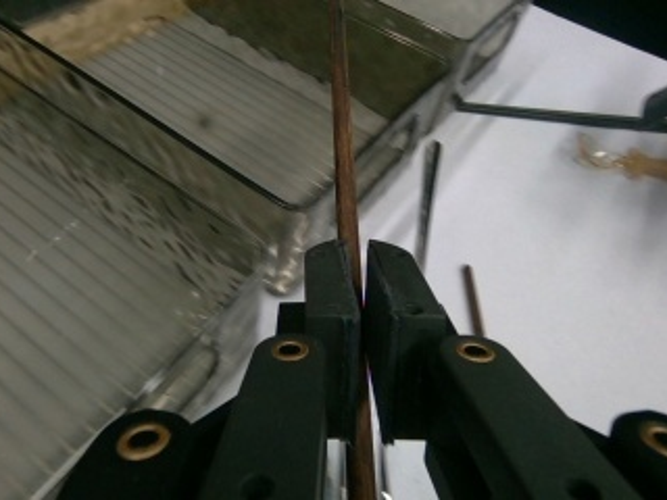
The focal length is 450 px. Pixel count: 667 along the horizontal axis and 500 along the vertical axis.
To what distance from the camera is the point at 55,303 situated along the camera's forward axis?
0.715 ft

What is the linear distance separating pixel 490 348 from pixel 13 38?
0.879 feet

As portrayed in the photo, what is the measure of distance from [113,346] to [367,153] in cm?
15.3

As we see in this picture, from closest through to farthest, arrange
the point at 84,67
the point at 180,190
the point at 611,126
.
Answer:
the point at 180,190 < the point at 84,67 < the point at 611,126

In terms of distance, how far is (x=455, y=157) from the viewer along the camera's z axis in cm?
33.3

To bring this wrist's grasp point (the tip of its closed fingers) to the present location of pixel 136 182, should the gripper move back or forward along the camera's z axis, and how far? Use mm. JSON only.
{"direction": "forward", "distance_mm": 80}

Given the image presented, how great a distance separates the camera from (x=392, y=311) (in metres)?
0.077

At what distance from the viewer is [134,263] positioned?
9.38 inches

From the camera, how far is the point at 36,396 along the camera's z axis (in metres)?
0.193

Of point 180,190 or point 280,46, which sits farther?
point 280,46

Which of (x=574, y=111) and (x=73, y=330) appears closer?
(x=73, y=330)

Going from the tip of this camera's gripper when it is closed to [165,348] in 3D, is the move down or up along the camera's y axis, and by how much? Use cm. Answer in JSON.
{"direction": "down", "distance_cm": 4.0}

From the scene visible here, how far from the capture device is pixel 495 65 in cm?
39.1

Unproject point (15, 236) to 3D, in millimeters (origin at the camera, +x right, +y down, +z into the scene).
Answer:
(-171, -7, 234)

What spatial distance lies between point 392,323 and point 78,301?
0.200m

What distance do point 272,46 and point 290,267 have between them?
8.21 inches

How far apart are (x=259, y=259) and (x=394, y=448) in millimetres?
111

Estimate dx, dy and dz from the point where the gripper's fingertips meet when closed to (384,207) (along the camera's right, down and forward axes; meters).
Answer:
(0.028, -0.035, 0.179)

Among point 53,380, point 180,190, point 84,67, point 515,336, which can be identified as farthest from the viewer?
point 84,67

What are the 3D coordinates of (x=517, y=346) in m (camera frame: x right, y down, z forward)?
(0.101, 0.053, 0.251)

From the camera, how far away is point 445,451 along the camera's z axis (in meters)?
0.072

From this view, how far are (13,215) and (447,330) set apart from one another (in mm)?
258

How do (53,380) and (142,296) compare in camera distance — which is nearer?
(53,380)

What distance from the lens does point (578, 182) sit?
1.117 feet

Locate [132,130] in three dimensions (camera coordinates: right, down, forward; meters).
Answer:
(-0.096, -0.057, 0.212)

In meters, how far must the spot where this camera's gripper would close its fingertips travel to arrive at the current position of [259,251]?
0.066

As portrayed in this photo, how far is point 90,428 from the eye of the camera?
190mm
